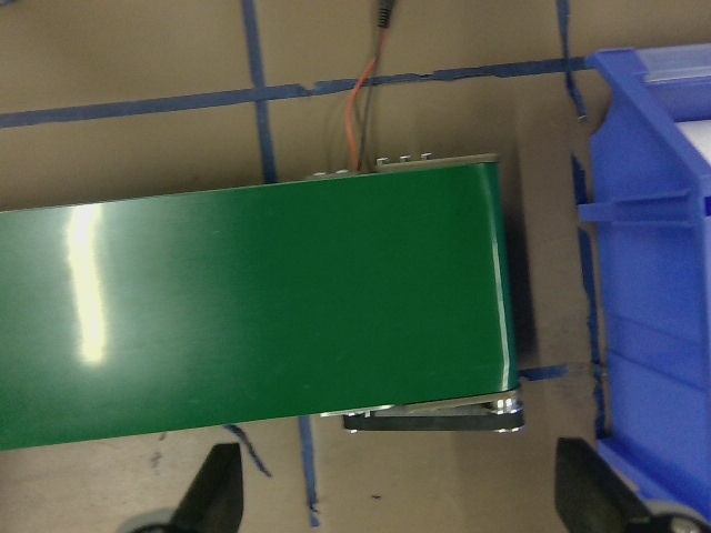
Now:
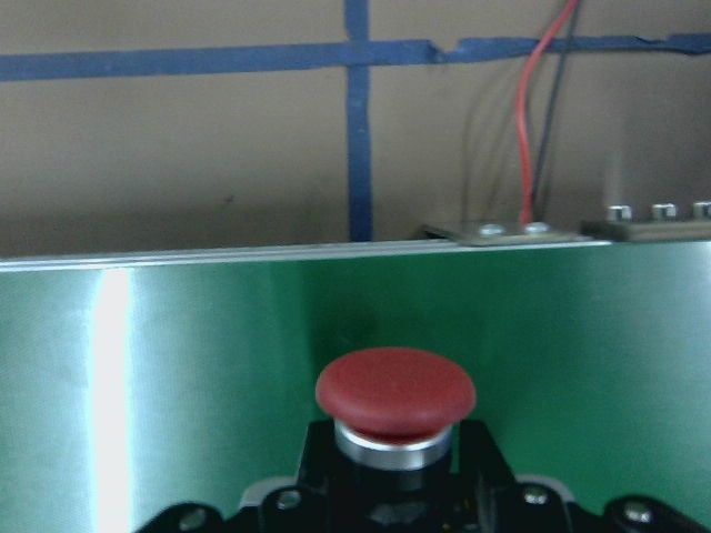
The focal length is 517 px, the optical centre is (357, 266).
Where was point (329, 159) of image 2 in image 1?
[249, 152]
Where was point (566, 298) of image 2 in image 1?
[354, 202]
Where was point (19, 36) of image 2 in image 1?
[75, 97]
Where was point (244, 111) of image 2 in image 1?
[200, 129]
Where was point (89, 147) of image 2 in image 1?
[116, 154]
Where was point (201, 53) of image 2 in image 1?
[175, 100]
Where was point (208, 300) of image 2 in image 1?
[181, 213]
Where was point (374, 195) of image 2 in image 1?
[276, 170]
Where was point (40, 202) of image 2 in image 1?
[90, 186]
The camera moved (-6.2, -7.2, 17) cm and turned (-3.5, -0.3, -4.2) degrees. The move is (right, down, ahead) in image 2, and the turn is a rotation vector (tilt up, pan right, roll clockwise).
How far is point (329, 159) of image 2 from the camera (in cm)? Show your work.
Match in image 1: (249, 152)
Lens distortion: small
With the camera's turn undone = (249, 152) rotated by (3.5, 0.3, 4.2) degrees = (260, 111)
Parallax in x = 260 - 329 = -69 px
Pixels from centre = 260 - 357 = -97 px
Depth = (focal length × move right - pixels from centre × move ahead) / parallax = (517 × (-6.2) - (-97) × 17) / (-69) = (-3205.4 - (-1649)) / (-69) = -1556.4 / (-69) = 22.6 cm
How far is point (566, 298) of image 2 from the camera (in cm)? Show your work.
Match in image 1: (354, 202)
Lens distortion: small
With the camera's turn undone = (354, 202) rotated by (3.5, 0.3, 4.2) degrees = (363, 170)
Parallax in x = 363 - 566 = -203 px
Pixels from centre = 363 - 357 = 6 px
Depth = (focal length × move right - pixels from centre × move ahead) / parallax = (517 × (-6.2) - 6 × 17) / (-203) = (-3205.4 - 102) / (-203) = -3307.4 / (-203) = 16.3 cm
